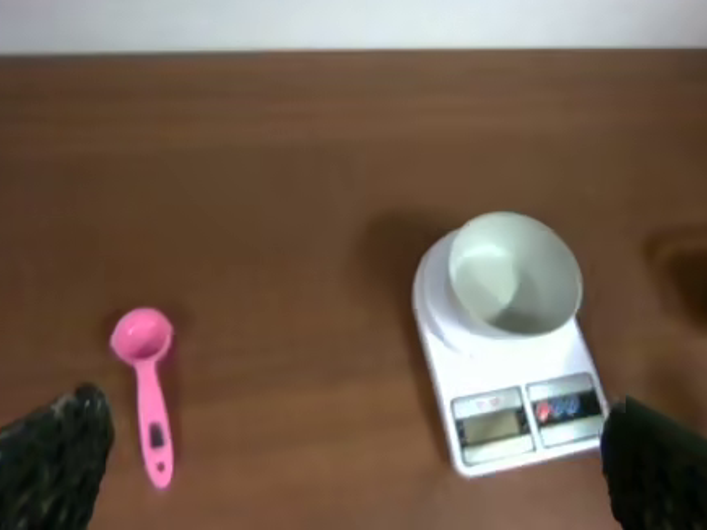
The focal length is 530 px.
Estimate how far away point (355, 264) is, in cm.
53.6
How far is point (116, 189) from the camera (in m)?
0.538
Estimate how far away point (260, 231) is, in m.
0.538
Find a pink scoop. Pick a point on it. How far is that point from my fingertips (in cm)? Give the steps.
Where the fingertips would meet: pixel (361, 425), depth ≈ 9.5 cm
Pink scoop: pixel (140, 342), depth ≈ 45.7 cm
Forward = object depth - fingertip depth = 45.7 - 9.5 = 36.2 cm
Right of the fingertips ≈ -19.6 cm
Down from the fingertips ≈ 5.7 cm
Straight-line distance = √(forward² + right² + down²) = √(36.2² + (-19.6)² + 5.7²) = 41.6 cm
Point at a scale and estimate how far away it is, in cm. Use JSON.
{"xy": [522, 405], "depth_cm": 46.6}
